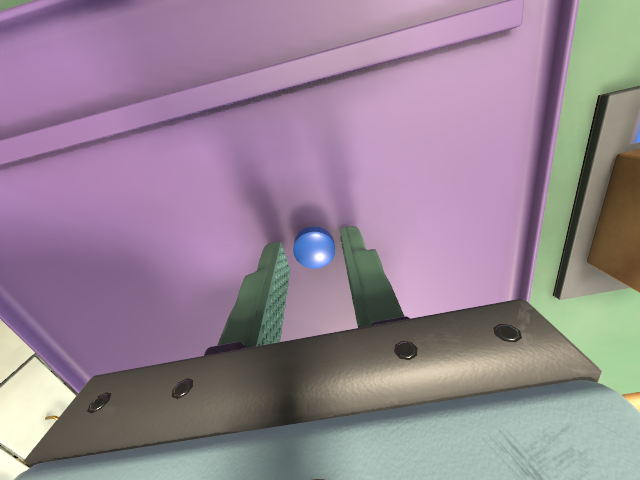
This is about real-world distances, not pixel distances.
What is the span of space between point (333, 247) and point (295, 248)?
2.1 cm

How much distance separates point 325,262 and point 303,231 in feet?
0.07

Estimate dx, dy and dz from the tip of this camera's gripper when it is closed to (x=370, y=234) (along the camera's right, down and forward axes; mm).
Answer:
(34, -9, 9)

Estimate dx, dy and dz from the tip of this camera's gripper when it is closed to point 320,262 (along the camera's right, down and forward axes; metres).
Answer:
(0.004, 0.007, 0.000)

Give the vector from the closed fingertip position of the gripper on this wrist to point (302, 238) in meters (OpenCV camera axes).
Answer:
(-0.006, -0.006, -0.006)

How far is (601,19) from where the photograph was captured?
0.12m

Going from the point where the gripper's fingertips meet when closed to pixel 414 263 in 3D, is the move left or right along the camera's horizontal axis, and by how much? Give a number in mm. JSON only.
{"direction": "right", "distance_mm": 65}

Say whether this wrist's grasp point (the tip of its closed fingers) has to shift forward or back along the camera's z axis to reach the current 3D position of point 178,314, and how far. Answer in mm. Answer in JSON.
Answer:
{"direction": "forward", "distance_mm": 34}

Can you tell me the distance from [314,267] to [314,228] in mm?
23

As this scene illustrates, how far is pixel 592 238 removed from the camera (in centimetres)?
16.4

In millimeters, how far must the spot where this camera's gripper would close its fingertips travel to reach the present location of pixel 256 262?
41

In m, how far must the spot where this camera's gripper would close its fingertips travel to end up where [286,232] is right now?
0.02

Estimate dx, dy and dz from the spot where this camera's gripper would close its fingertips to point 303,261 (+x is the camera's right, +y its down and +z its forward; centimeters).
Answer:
(-0.6, 0.7, 0.0)

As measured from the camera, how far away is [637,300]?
7.70 inches

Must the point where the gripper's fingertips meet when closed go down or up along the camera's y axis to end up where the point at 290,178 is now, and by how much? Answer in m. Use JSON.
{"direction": "up", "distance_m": 0.039}

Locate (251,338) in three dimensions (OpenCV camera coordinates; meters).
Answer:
(-0.023, 0.032, 0.088)

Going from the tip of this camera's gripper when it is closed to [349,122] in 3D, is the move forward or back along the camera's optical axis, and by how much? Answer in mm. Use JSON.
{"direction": "back", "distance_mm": 20}

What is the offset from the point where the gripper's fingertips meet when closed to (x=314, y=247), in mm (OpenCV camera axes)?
(0, -1, -4)

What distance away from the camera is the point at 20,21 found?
0.11m

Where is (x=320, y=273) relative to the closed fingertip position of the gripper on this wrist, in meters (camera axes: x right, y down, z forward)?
(0.004, 0.016, 0.021)
